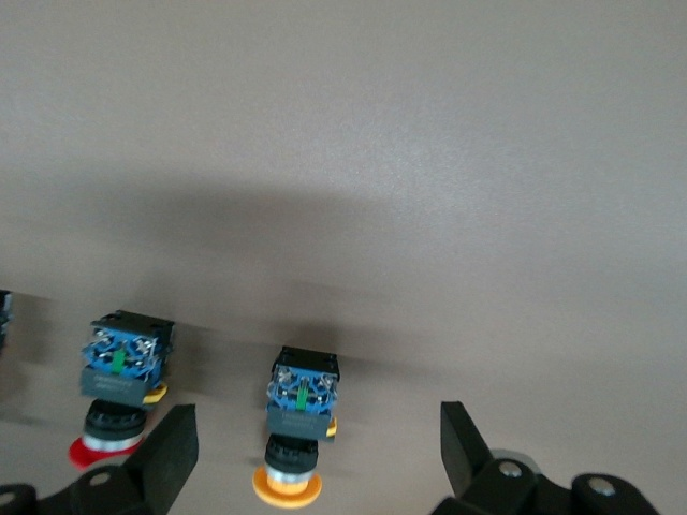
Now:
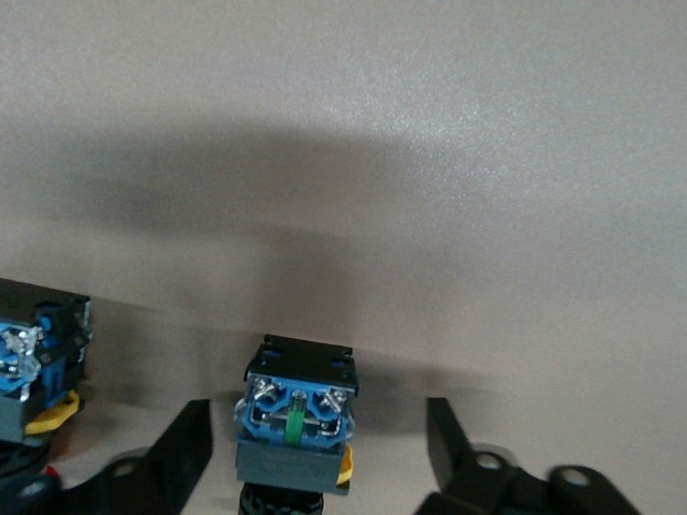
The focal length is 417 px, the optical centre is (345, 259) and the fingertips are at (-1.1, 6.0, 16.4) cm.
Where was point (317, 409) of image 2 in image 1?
[315, 388]
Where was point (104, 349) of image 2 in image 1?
[181, 355]
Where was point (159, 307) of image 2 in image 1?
[217, 328]
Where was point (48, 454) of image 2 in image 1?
[145, 422]
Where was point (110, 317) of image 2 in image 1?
[185, 335]
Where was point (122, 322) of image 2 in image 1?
[193, 338]
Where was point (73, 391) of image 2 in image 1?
[162, 381]
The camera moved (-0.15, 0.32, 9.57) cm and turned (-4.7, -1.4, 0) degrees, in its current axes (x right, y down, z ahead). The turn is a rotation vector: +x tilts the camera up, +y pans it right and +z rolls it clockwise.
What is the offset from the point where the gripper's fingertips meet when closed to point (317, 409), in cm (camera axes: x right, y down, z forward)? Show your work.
In image 1: (315, 388)
Lens distortion: small
Corrected for the turn = (315, 388) rotated by (4.7, 1.4, 0) degrees = (326, 351)
Parallax in y = 351 - 409 = -58 px
Pixels from centre = 351 - 259 = 92 px
Depth = (focal length * move down - pixels from centre * move ahead) / parallax = (417 * 0.32 - 92 * 9.57) / (-58) = (133.44 - 880.44) / (-58) = -747 / (-58) = 12.9 cm
Right of the camera = (x - centre x) * depth / focal length = (317 - 345) * 12.9 / 417 = -0.9 cm
Down from the camera = (y - centre y) * depth / focal length = (409 - 259) * 12.9 / 417 = 4.6 cm
Offset = (right, down, depth) - fingertips = (-0.9, 4.6, 12.9) - (-1.1, 6.0, 16.4) = (0.2, -1.4, -3.5) cm
Is that point where the fingertips would close? maybe
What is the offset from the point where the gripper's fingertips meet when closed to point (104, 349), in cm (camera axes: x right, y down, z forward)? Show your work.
In image 1: (181, 355)
Lens distortion: small
Corrected for the turn = (181, 355) rotated by (4.7, 1.4, 0) degrees = (195, 319)
Parallax in x = 195 - 104 = 91 px
Pixels from centre = 195 - 345 = -150 px
Depth = (focal length * move right - pixels from centre * move ahead) / parallax = (417 * (-0.15) - (-150) * 9.57) / 91 = (-62.55 - (-1435.5)) / 91 = 1372.95 / 91 = 15.1 cm
Right of the camera = (x - centre x) * depth / focal length = (104 - 345) * 15.1 / 417 = -8.7 cm
Down from the camera = (y - centre y) * depth / focal length = (349 - 259) * 15.1 / 417 = 3.3 cm
Offset = (right, down, depth) - fingertips = (-8.7, 3.3, 15.1) - (-1.1, 6.0, 16.4) = (-7.6, -2.7, -1.3) cm
Is that point where the fingertips would close? no
